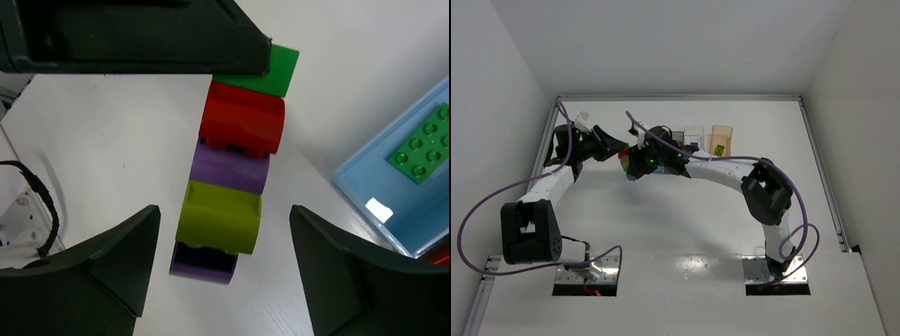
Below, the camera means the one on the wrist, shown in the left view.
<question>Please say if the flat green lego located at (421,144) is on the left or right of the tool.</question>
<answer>right</answer>
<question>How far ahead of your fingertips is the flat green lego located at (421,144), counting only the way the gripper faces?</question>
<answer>About 0.083 m along the axis.</answer>
